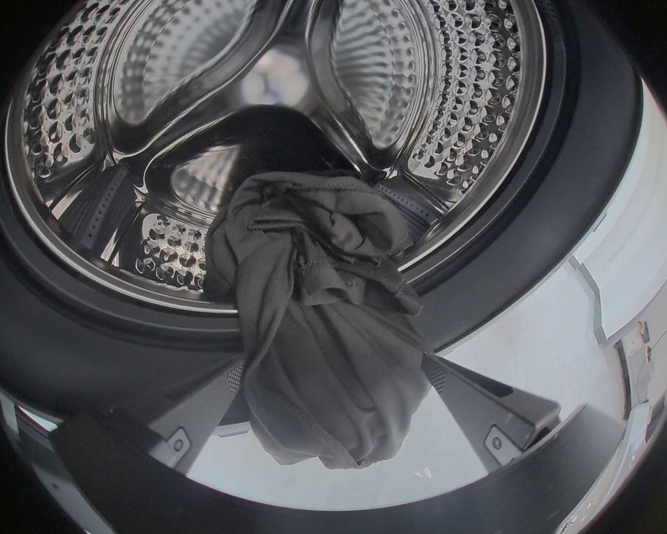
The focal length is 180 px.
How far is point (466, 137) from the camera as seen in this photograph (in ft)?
0.627

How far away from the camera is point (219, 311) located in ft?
0.356

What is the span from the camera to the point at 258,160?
23.3 cm

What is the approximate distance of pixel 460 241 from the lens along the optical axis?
0.429 ft

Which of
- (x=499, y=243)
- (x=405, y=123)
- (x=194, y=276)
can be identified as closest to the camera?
(x=499, y=243)

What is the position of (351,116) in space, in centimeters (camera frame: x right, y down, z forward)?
(2.8, -22.0, 21.8)

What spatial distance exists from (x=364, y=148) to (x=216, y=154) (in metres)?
0.231

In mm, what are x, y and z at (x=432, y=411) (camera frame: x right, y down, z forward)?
(240, 349, 325)

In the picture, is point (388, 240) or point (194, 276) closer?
point (388, 240)

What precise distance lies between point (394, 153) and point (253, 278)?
1.090ft

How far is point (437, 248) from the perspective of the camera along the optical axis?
142 millimetres

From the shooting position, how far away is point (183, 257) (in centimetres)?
20.9

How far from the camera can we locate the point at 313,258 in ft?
0.384

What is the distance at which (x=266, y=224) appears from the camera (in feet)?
0.404

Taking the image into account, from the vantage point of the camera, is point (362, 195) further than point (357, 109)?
No

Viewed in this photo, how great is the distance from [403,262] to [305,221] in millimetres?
90

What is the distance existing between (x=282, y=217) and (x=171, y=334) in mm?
104

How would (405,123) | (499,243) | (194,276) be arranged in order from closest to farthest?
(499,243) → (194,276) → (405,123)

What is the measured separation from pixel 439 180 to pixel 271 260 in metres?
0.281

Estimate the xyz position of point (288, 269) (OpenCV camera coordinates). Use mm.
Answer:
(-30, 2, 120)

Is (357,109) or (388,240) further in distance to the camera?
(357,109)

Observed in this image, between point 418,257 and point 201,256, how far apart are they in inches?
11.20

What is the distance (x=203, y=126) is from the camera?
162 mm
